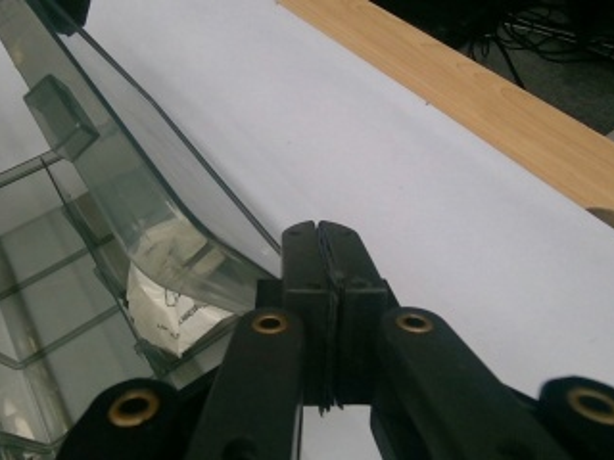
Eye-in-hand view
Is the surface at (269, 204) or is the surface at (196, 363) the farther one from the camera? the surface at (269, 204)
What's the distance from my viewpoint to the surface at (181, 142)? I need it in centimetres. 31 cm
Which one is more distant from the lens: the surface at (18, 428) or the surface at (375, 25)? the surface at (375, 25)
Quick sanity check: the surface at (169, 29) more than 49 cm out from the camera? no
Camera distance of the surface at (378, 66)? I need it in centimetres. 39 cm
The surface at (169, 29) is how far from the surface at (18, 428)? I need it in centimetres. 35 cm
Find the real distance, not the image one, between the surface at (181, 142) and the surface at (269, 204). I need it in centimetres. 9 cm
